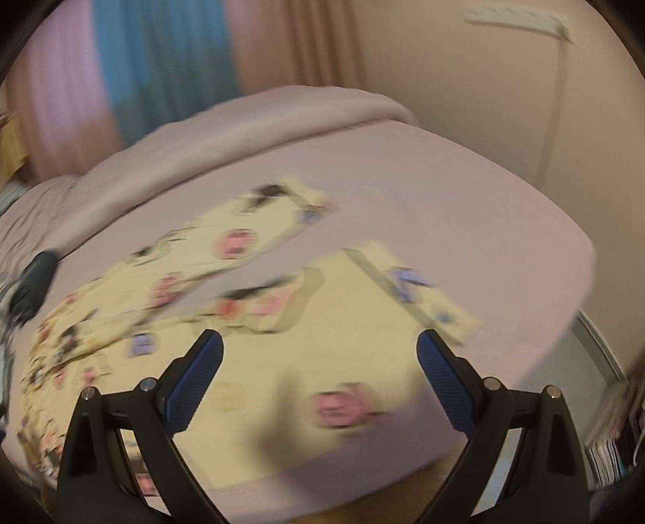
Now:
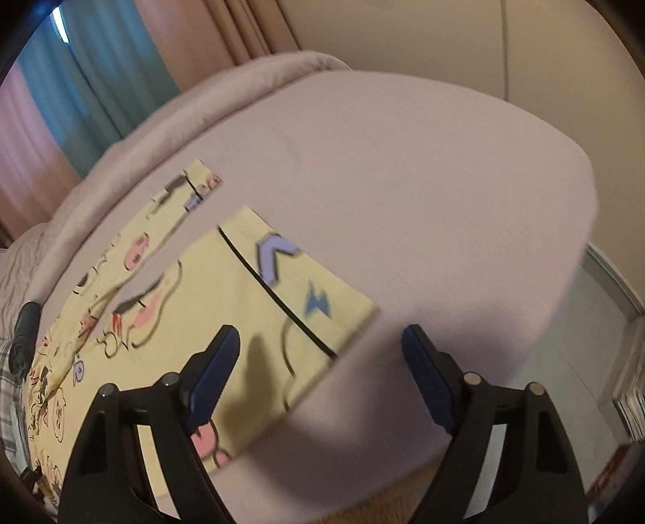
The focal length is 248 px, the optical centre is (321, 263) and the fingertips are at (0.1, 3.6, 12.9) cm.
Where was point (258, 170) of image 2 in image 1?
[371, 210]
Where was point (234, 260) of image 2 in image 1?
[369, 280]
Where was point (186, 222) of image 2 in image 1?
[305, 234]
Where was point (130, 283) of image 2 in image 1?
[235, 272]
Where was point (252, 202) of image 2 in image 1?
[375, 237]
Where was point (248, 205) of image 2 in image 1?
[378, 240]
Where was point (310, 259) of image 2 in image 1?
[439, 292]
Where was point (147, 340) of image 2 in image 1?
[281, 329]
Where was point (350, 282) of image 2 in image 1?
[469, 310]
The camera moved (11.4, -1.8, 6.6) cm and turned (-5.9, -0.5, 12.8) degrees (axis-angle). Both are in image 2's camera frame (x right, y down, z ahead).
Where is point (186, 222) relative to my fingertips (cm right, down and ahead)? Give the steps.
In image 1: (305, 234)
Lens distortion: too large to triangulate
Depth ≈ 23.6 cm
Right of the camera ≈ -14.5 cm
Down from the camera ≈ -4.4 cm
From the fingertips = (right, down, depth) - fingertips = (-14.5, -4.4, 23.6) - (0.1, 3.6, 12.9) = (-14.6, -8.0, 10.7) cm
Would the fingertips close on that exact spot? no
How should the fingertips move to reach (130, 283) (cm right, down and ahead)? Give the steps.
In image 1: (235, 272)
Lens distortion: too large to triangulate
Depth ≈ 21.4 cm
Right of the camera ≈ -21.2 cm
Down from the camera ≈ 2.2 cm
From the fingertips = (right, down, depth) - fingertips = (-21.2, 2.2, 21.4) - (0.1, 3.6, 12.9) = (-21.3, -1.4, 8.5) cm
Would the fingertips close on that exact spot? no
